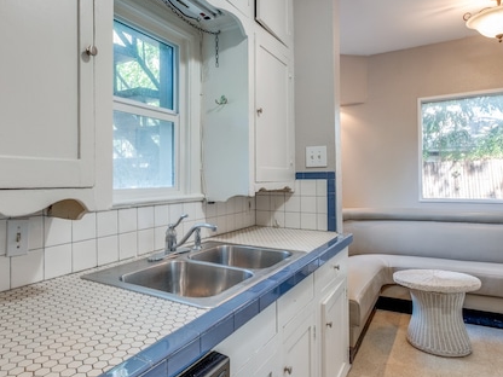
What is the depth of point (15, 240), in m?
1.021
